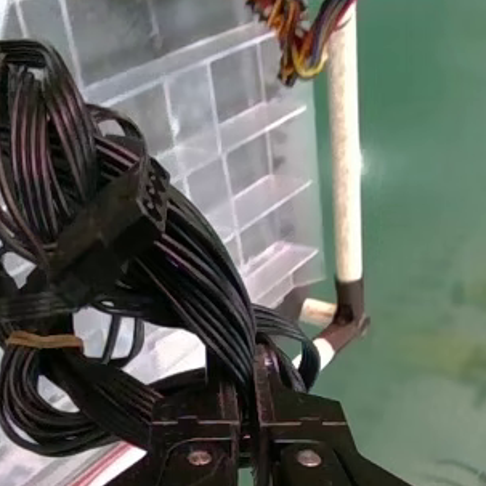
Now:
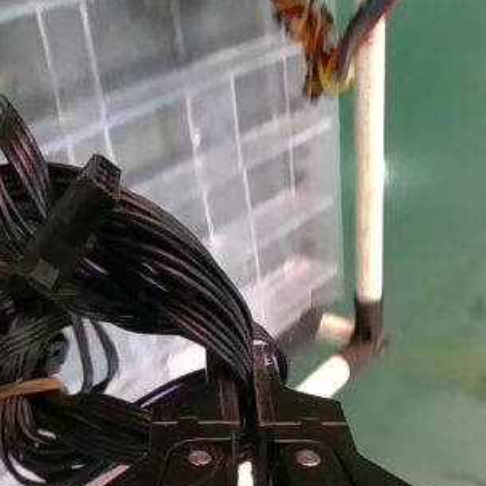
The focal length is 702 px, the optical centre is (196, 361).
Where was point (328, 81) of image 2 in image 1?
[302, 65]
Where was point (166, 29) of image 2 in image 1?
[142, 19]
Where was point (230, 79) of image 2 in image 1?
[206, 65]
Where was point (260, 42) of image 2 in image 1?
[234, 29]
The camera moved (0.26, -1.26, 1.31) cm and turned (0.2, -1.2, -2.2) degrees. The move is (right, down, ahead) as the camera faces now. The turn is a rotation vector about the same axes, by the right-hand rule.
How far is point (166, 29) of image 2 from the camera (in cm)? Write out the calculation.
In image 1: (142, 19)
Lens distortion: small
Without the rotation = (142, 19) rotated by (-0.2, 1.2, 2.2) degrees = (170, 21)
Shift in y = 21 - 29 = -8 px, too small to triangulate
Depth by eye ≈ 50.1 cm
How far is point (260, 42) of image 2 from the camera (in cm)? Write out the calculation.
In image 1: (234, 29)
Lens distortion: small
Without the rotation = (234, 29) rotated by (-0.2, 1.2, 2.2) degrees = (261, 33)
Shift in y = 33 - 42 = -9 px, too small to triangulate
Depth by eye ≈ 57.9 cm
